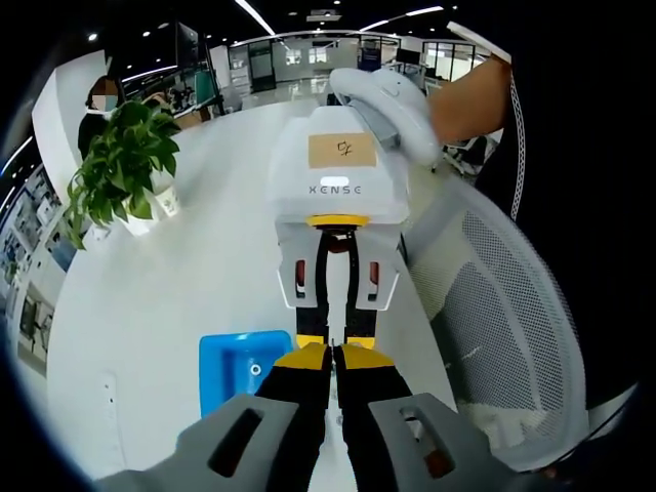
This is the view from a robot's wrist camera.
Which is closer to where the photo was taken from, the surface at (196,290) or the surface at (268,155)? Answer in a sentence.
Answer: Measured from the camera, the closer of the surface at (196,290) and the surface at (268,155) is the surface at (196,290).
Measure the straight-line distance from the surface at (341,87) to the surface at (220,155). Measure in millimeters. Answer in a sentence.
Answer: The surface at (220,155) lies at a distance from the surface at (341,87) of about 792 mm.
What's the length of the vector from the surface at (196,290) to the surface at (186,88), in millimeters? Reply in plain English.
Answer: Straight-line distance, the surface at (196,290) to the surface at (186,88): 6499 mm.
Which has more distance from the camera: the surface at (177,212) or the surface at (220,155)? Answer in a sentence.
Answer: Measured from the camera, the farther of the surface at (220,155) and the surface at (177,212) is the surface at (220,155).
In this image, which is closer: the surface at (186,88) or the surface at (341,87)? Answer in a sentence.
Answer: Between the surface at (341,87) and the surface at (186,88), the nearer to the camera turns out to be the surface at (341,87).
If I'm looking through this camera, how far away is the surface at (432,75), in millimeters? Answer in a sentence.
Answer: From the viewpoint of this photo, the surface at (432,75) is 3525 mm away.
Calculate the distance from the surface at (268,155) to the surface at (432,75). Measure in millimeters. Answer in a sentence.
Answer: The distance of the surface at (268,155) from the surface at (432,75) is about 5436 mm.
